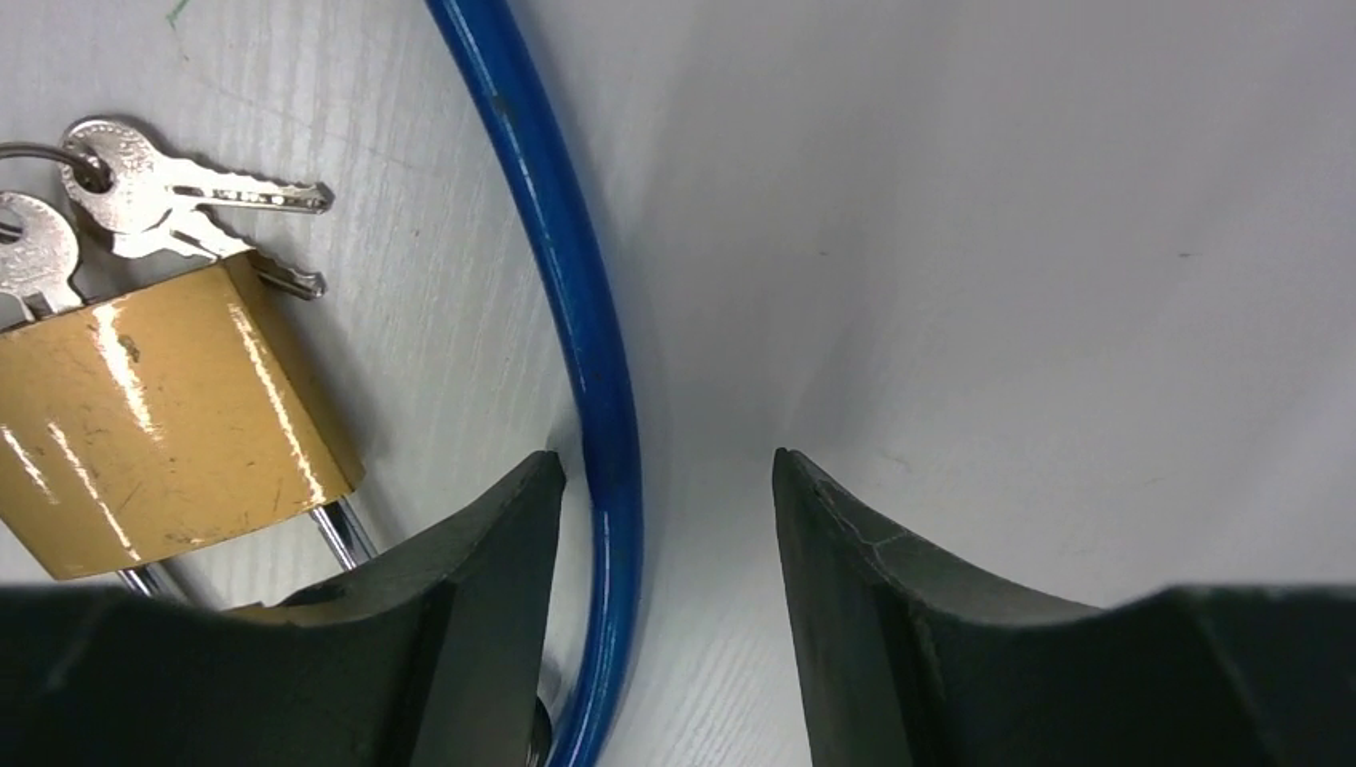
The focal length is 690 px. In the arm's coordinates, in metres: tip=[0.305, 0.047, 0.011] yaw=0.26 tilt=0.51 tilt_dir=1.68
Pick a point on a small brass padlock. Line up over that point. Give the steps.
Small brass padlock: at (176, 446)
Where the gripper would land: (665, 452)
Error right in the picture: about -0.093 m
Error up in the picture: about 0.012 m
Picture right, in the arm's axes = (cos(yaw), sin(yaw)) = (cos(0.26), sin(0.26)) = (0.966, 0.257)
Picture up, in the arm's axes = (-sin(yaw), cos(yaw)) = (-0.257, 0.966)
Move = error right * picture right + error up * picture up = -0.093 * (0.966, 0.257) + 0.012 * (-0.257, 0.966) = (-0.093, -0.012) m
New position = tip + move = (0.305, 0.047) + (-0.093, -0.012) = (0.212, 0.035) m
Distance to move = sqrt((-0.093)^2 + (-0.012)^2) = 0.094 m
Lined up already (within 0.02 m)? 0.094 >= 0.02, so no
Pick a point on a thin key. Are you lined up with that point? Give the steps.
Thin key: at (40, 259)
Where the gripper would land: (665, 452)
Error right in the picture: about -0.111 m
Error up in the picture: about 0.047 m
Picture right, in the arm's axes = (cos(yaw), sin(yaw)) = (cos(0.26), sin(0.26)) = (0.966, 0.257)
Picture up, in the arm's axes = (-sin(yaw), cos(yaw)) = (-0.257, 0.966)
Move = error right * picture right + error up * picture up = -0.111 * (0.966, 0.257) + 0.047 * (-0.257, 0.966) = (-0.119, 0.017) m
New position = tip + move = (0.305, 0.047) + (-0.119, 0.017) = (0.186, 0.064) m
Distance to move = sqrt((-0.119)^2 + 0.017^2) = 0.120 m
Lined up (within 0.02 m)? 0.120 >= 0.02, so no
